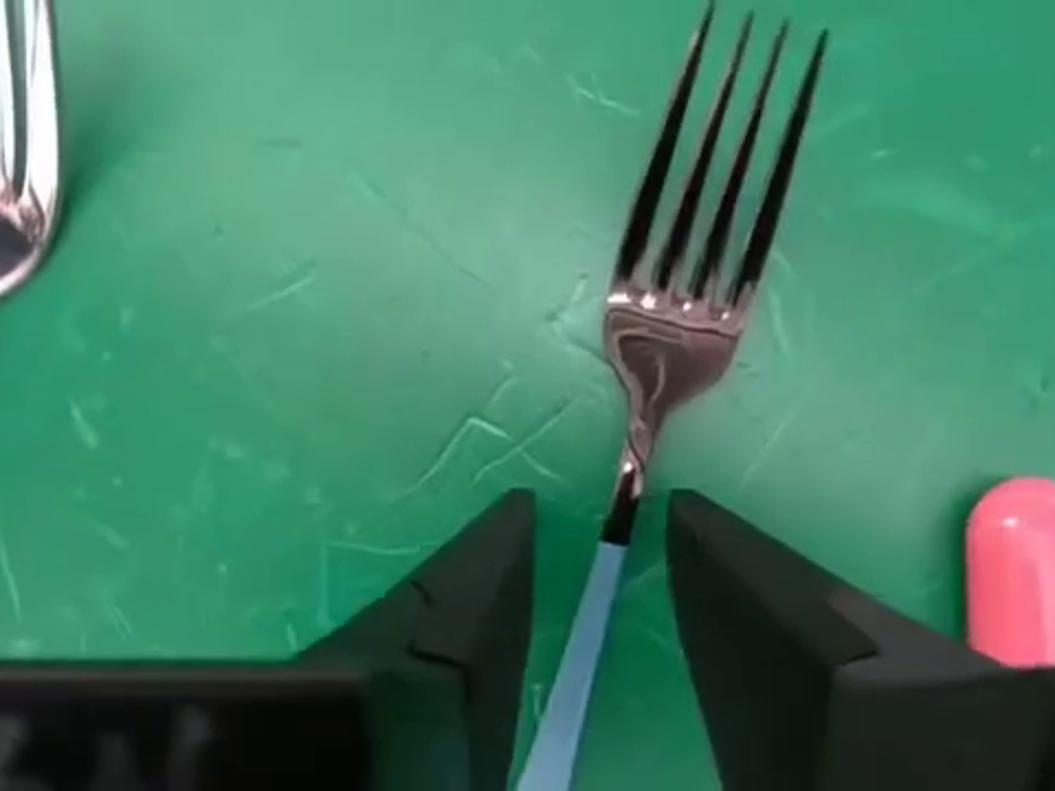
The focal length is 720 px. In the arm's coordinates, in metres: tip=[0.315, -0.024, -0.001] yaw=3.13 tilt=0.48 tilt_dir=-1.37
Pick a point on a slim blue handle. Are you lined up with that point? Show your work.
Slim blue handle: at (581, 647)
Spot straight below the gripper: (606, 516)
Gap right in the image ≈ -0.005 m
Gap up in the image ≈ -0.020 m
Image right, in the arm's axes = (cos(yaw), sin(yaw)) = (cos(3.13), sin(3.13)) = (-1.000, 0.012)
Image up, in the arm's axes = (-sin(yaw), cos(yaw)) = (-0.012, -1.000)
Move = gap right × image right + gap up × image up = -0.005 × (-1.000, 0.012) + (-0.020) × (-0.012, -1.000) = (0.005, 0.020) m
New position = tip + move = (0.315, -0.024) + (0.005, 0.020) = (0.320, -0.004) m
Length of the move = √(0.005² + 0.020²) = 0.021 m
Lined up (within 0.02 m)? 0.021 ≥ 0.02, so no
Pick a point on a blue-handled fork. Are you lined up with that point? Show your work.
Blue-handled fork: at (669, 330)
Spot straight below the gripper: (606, 516)
Gap right in the image ≈ 0.010 m
Gap up in the image ≈ 0.030 m
Image right, in the arm's axes = (cos(yaw), sin(yaw)) = (cos(3.13), sin(3.13)) = (-1.000, 0.012)
Image up, in the arm's axes = (-sin(yaw), cos(yaw)) = (-0.012, -1.000)
Move = gap right × image right + gap up × image up = 0.010 × (-1.000, 0.012) + 0.030 × (-0.012, -1.000) = (-0.010, -0.030) m
New position = tip + move = (0.315, -0.024) + (-0.010, -0.030) = (0.305, -0.054) m
Length of the move = √((-0.010)² + (-0.030)²) = 0.032 m
Lined up (within 0.02 m)? 0.032 ≥ 0.02, so no
